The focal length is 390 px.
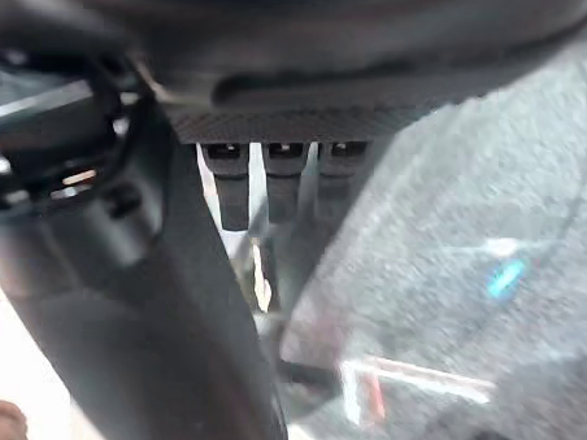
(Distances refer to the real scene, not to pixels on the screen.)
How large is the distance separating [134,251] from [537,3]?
61 mm

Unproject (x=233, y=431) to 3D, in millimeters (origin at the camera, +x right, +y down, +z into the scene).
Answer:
(-15, 54, 95)

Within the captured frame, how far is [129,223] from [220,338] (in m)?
0.035

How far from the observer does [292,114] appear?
6.9cm

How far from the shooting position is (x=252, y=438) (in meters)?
0.101

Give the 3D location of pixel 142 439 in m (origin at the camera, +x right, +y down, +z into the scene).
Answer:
(-0.035, 0.051, 0.084)

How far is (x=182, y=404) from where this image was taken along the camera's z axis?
3.20 inches

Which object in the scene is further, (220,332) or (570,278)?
(570,278)

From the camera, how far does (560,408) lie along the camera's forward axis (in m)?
0.488

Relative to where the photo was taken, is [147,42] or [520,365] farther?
[520,365]

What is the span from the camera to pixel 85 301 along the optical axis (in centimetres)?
6.0

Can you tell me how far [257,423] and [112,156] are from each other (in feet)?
0.262

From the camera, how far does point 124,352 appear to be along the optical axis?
0.223 ft

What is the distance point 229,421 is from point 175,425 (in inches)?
0.55

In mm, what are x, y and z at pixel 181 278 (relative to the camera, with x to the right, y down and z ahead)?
(-20, 10, 68)

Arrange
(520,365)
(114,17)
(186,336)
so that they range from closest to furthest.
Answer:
(114,17)
(186,336)
(520,365)

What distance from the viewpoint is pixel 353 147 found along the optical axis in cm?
11.8

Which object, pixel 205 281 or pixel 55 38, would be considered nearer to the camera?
pixel 55 38

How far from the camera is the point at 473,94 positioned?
0.203 feet

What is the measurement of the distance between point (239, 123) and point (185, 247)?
25 millimetres

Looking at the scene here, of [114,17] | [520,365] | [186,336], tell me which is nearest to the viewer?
[114,17]

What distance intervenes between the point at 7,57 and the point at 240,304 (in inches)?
2.64

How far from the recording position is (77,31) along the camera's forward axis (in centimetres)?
4.7
